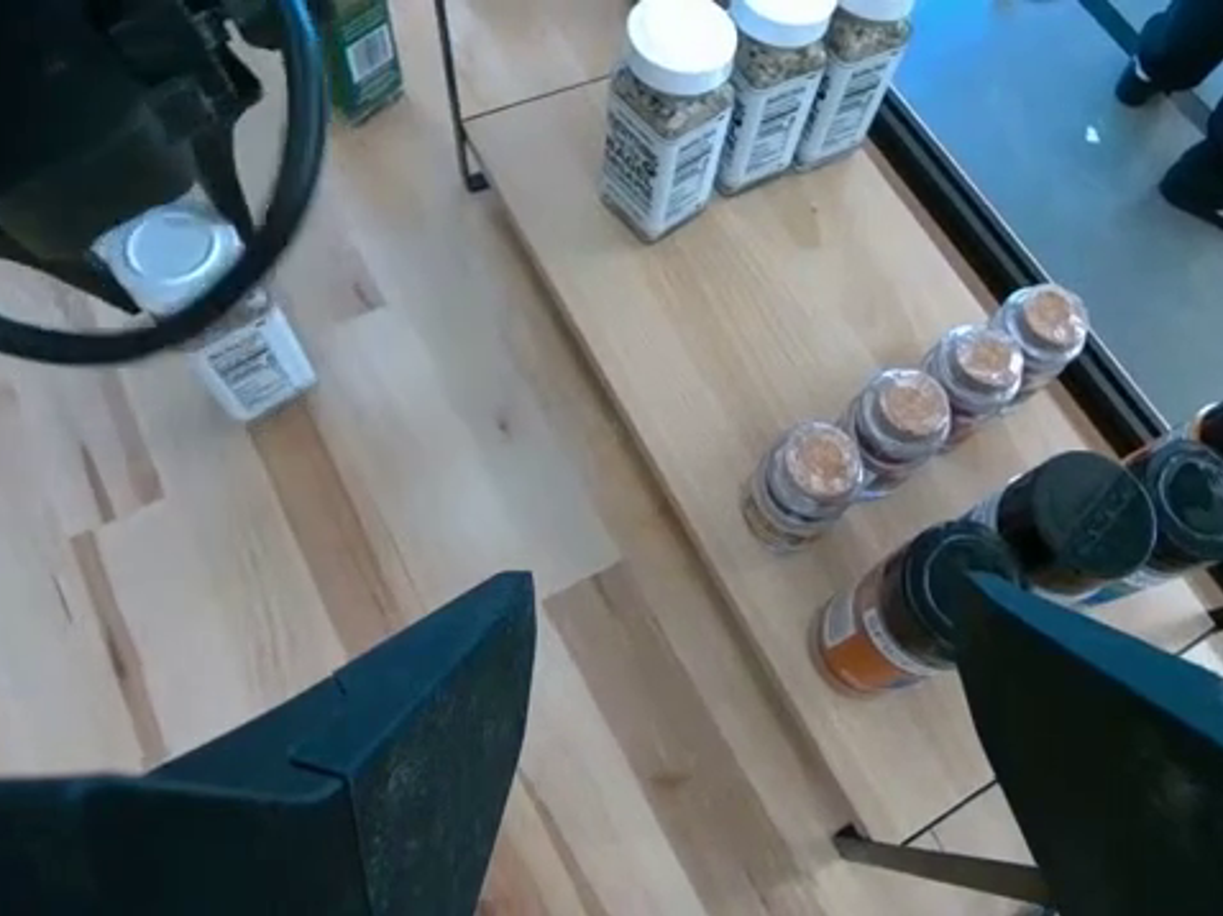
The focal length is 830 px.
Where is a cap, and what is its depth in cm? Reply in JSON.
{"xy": [674, 55], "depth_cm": 32.8}
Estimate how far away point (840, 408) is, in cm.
39.8
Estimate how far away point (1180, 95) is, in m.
1.714
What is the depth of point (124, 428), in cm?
39.3
